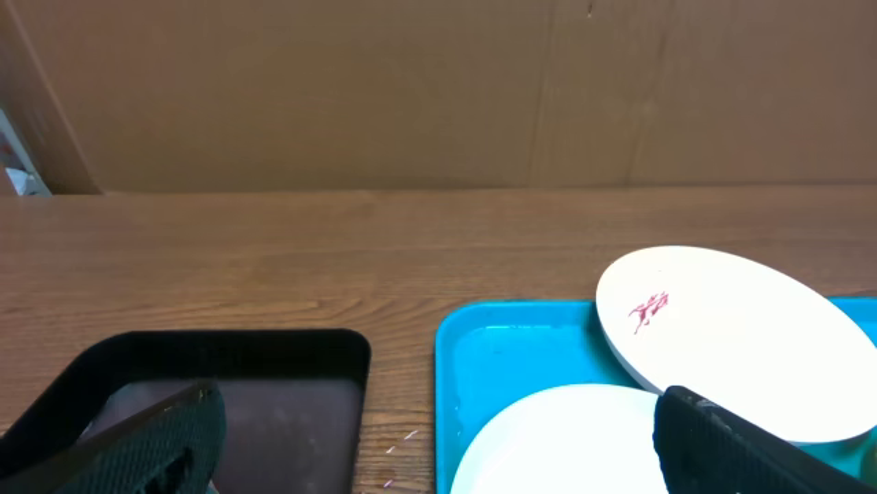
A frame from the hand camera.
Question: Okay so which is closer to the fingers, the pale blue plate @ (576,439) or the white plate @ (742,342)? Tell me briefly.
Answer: Closer one's the pale blue plate.

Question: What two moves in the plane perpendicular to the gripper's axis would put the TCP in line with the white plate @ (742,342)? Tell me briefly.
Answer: Go 23.2 cm right and 14.2 cm down.

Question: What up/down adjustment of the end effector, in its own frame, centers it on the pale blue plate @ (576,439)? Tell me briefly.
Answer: Go 14.8 cm down.

